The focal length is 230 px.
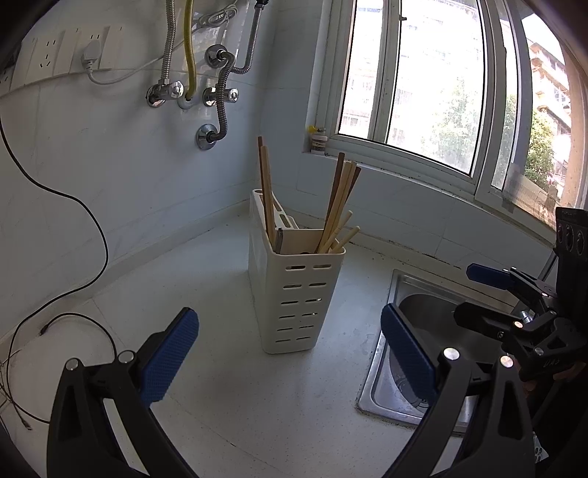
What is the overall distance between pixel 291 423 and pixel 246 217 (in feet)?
1.878

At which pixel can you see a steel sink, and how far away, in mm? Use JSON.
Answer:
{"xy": [382, 371], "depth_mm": 287}

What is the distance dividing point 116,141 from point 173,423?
1.423ft

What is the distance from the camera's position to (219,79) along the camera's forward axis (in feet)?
1.096

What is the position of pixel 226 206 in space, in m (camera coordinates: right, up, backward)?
(-0.186, 0.117, -0.634)

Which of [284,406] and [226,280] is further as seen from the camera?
[226,280]

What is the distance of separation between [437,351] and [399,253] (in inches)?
21.94

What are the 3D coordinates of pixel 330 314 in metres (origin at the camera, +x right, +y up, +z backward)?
(0.070, -0.117, -0.379)

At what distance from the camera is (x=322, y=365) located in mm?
287

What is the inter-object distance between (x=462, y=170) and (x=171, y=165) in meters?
0.762

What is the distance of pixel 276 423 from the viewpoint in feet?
0.674

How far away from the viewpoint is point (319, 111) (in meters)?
0.581

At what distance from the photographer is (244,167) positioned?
63.7 centimetres

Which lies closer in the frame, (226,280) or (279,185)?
(226,280)

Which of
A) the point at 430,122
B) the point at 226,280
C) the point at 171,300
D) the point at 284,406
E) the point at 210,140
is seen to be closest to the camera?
the point at 284,406

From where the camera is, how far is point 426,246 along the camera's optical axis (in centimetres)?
53.6

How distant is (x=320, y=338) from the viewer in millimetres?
331

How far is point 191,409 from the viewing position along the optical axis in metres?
0.200

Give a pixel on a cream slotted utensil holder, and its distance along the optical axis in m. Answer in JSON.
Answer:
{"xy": [294, 294], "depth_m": 0.237}
